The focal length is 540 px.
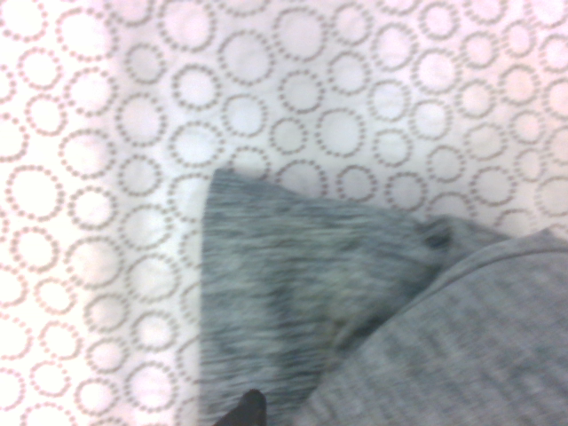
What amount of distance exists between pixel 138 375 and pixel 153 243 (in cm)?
4.7

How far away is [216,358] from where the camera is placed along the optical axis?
0.180 metres

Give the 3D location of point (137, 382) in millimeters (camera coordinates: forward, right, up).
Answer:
(187, -51, -60)

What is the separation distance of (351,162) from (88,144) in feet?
0.288

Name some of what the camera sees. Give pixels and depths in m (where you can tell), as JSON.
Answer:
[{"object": "clothes", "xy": [355, 320], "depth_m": 0.180}, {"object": "circle-print bedsheet", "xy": [134, 133]}]

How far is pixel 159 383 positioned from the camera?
0.188m

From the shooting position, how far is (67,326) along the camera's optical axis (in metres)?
0.182

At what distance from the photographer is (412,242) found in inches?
7.22

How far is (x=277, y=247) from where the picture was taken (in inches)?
7.08

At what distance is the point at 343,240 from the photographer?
0.599ft

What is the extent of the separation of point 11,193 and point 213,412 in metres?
0.097

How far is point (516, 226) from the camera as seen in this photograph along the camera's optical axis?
198mm

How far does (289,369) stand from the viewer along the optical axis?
18.1cm

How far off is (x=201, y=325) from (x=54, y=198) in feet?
0.208

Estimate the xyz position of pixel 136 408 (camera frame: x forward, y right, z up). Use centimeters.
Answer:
(18.8, -5.2, -7.0)
